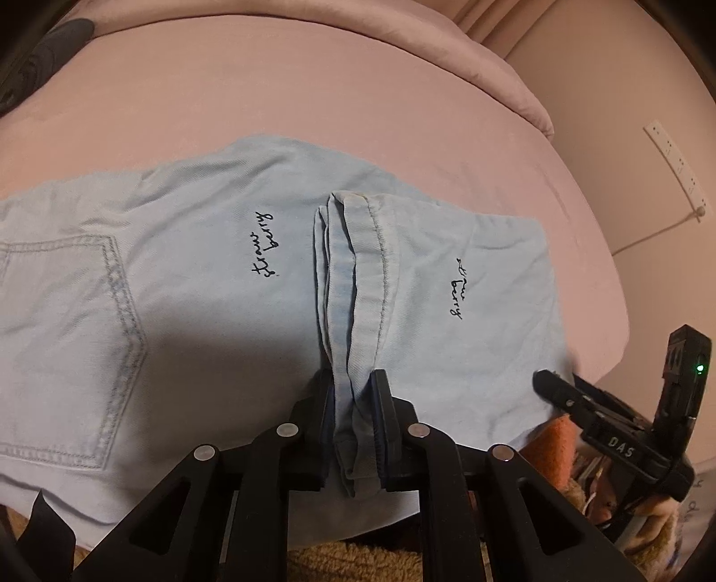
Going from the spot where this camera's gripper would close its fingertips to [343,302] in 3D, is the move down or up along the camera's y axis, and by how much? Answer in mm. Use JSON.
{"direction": "up", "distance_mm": 34}

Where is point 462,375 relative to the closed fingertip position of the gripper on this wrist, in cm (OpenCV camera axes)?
(5.4, 0.4, 0.2)

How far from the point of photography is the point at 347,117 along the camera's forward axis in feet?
0.59

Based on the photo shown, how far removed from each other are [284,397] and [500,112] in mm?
613

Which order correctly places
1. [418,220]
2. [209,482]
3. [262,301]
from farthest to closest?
[418,220]
[262,301]
[209,482]

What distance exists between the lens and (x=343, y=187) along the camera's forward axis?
139 mm

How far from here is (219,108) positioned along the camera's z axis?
0.419 ft

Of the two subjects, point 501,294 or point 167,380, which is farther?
point 501,294

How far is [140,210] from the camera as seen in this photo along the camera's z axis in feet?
0.29

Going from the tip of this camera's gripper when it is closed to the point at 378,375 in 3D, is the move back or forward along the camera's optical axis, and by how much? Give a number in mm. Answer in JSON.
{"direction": "back", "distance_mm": 27}

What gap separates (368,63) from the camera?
0.25m

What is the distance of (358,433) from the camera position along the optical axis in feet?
0.33

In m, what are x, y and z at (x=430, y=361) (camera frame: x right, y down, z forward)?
(0.034, 0.029, 0.126)

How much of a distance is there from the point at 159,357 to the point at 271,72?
23.4 cm

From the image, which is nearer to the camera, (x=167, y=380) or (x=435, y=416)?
(x=167, y=380)

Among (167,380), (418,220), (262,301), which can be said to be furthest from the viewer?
(418,220)

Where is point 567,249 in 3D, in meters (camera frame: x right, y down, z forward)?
(0.280, -0.069, 0.287)

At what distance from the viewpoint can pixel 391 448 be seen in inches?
2.70

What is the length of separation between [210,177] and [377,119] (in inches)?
6.16

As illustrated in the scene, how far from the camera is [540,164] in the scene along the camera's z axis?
1.249 feet

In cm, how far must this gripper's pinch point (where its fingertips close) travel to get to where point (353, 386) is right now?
2.5

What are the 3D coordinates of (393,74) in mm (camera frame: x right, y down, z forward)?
(46, -292, 266)

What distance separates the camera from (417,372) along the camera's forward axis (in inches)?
4.76

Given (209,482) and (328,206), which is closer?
(209,482)

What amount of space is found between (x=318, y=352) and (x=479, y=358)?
0.09 meters

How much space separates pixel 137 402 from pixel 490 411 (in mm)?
169

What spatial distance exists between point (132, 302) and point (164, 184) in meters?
0.06
